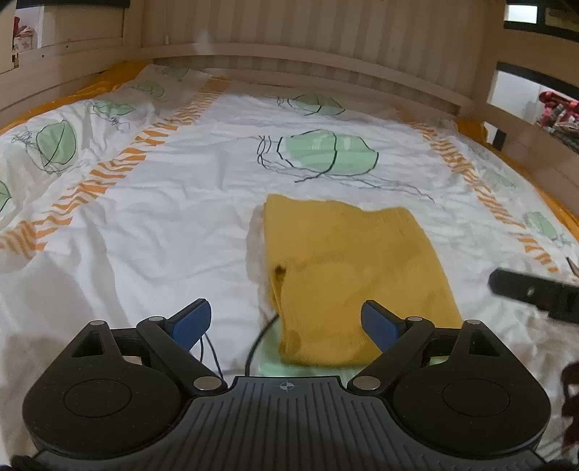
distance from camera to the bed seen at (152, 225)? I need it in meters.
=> ~0.305 meters
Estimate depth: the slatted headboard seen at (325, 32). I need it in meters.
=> ~0.989 meters
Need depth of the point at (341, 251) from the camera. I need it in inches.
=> ~10.7 inches
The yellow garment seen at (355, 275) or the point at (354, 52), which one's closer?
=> the yellow garment seen at (355, 275)
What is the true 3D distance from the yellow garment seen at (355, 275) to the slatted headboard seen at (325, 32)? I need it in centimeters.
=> ~127.3 centimeters
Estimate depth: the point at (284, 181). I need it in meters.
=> ~0.448 meters
